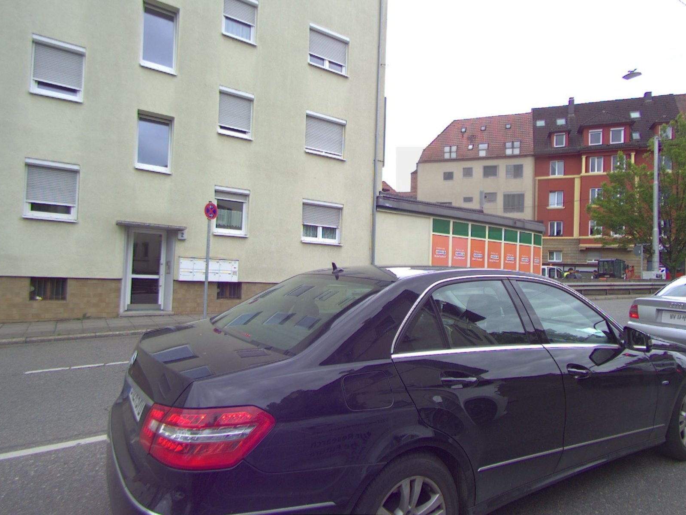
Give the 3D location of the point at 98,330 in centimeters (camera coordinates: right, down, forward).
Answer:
(-519, 149, 888)

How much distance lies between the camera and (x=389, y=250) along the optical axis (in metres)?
16.3

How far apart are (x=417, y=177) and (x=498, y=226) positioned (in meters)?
34.6

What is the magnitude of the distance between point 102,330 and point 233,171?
5871 mm

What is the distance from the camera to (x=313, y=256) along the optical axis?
14.3 metres

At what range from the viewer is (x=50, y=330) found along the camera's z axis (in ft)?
28.6

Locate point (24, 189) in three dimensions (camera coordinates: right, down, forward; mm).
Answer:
(-7653, -1559, 10046)

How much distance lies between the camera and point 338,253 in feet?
49.0

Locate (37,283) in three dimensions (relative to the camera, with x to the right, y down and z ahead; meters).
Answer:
(-7.48, 0.60, 10.22)

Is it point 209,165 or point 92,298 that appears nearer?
point 92,298

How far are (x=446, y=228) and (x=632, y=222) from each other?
54.8ft

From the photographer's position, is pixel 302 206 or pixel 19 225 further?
pixel 302 206

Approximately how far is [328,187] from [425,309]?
1161 cm

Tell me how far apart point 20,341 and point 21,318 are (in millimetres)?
2470

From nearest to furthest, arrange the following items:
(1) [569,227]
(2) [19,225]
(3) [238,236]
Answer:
(2) [19,225], (3) [238,236], (1) [569,227]

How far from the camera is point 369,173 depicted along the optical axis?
51.5 ft

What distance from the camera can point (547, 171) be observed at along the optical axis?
4864 cm

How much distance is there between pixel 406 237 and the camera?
1678 centimetres

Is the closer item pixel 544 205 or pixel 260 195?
pixel 260 195

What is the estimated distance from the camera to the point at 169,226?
38.8 feet

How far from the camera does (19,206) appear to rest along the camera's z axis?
998 centimetres

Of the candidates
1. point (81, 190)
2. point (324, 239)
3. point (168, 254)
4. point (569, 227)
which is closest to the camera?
point (81, 190)

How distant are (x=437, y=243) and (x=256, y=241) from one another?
26.3ft
